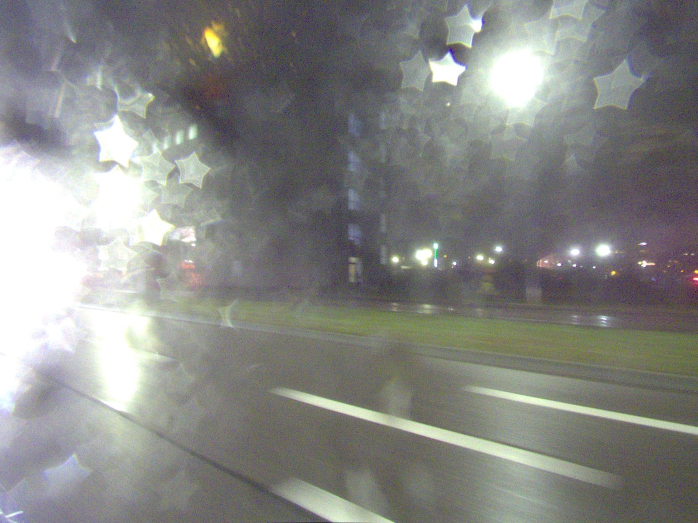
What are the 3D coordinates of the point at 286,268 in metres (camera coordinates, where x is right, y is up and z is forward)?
(-6.06, -0.68, 41.51)

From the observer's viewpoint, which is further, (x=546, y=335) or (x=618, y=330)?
(x=618, y=330)

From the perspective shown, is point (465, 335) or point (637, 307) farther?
point (637, 307)

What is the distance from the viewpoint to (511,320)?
11047mm

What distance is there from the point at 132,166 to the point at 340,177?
34388 mm

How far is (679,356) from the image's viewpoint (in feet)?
20.4

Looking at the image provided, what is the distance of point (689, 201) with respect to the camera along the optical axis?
17.5 metres

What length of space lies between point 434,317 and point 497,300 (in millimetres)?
14455

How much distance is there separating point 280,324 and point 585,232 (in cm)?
1651

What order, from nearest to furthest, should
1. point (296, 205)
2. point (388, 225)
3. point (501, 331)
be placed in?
1. point (501, 331)
2. point (296, 205)
3. point (388, 225)

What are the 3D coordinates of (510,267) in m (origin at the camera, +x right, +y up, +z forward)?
(19.27, -0.70, 53.56)

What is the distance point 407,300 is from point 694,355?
17512 millimetres

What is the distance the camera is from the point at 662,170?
58.4ft

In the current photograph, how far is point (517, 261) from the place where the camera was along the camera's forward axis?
179 ft

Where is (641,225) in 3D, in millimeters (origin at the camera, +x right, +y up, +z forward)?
(12920, 1560, 20081)

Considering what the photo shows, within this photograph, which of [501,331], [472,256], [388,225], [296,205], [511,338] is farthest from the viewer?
[472,256]

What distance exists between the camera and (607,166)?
2020cm

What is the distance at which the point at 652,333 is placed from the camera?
8.70 metres

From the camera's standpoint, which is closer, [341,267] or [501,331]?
[501,331]

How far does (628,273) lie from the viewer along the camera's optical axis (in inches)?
2144

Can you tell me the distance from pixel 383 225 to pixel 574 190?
34.5m

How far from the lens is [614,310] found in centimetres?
1798

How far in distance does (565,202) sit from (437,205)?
5.95m
